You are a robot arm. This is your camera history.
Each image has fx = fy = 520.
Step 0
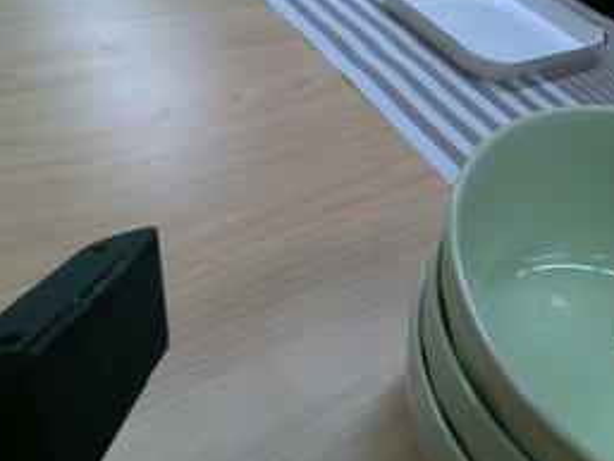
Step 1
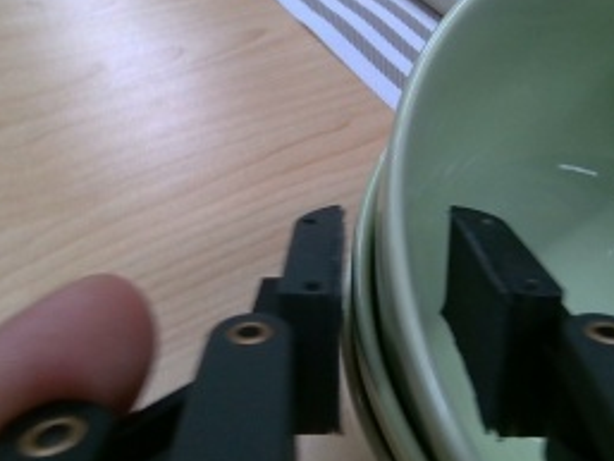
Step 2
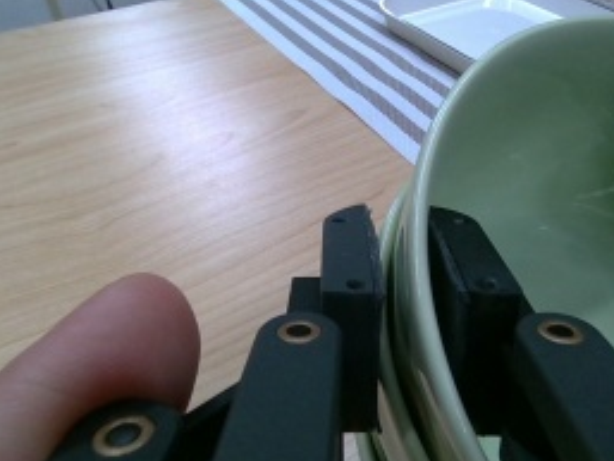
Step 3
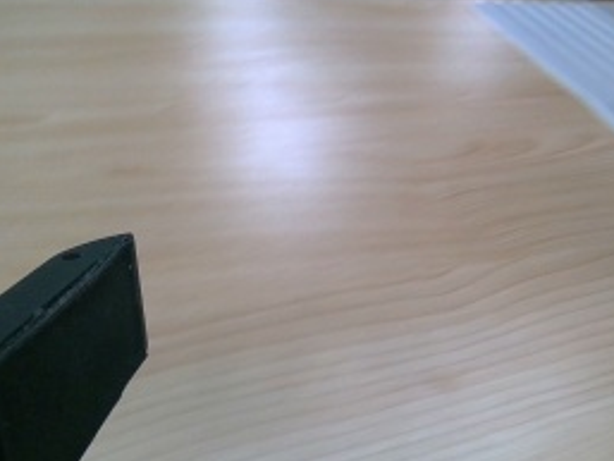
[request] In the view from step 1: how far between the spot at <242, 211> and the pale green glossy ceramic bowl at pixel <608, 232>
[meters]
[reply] about 0.134 m
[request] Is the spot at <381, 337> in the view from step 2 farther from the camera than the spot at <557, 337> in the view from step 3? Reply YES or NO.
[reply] NO
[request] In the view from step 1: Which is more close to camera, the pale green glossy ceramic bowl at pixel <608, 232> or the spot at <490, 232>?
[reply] the spot at <490, 232>
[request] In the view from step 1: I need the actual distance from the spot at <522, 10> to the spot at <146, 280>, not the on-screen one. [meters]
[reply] about 0.151 m
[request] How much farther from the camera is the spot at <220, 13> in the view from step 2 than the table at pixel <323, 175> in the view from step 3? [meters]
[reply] 0.175 m
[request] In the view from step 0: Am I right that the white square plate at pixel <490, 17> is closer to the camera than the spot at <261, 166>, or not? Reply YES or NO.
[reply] NO
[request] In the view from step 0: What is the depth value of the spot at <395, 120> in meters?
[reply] about 0.321 m
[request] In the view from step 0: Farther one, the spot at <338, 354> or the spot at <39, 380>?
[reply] the spot at <338, 354>
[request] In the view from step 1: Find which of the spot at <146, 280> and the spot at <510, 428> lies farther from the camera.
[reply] the spot at <146, 280>
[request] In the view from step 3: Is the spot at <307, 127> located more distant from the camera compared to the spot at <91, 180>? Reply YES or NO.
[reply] YES
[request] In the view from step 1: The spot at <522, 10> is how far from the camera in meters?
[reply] about 0.088 m
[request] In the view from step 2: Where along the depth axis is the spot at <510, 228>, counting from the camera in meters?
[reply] about 0.142 m
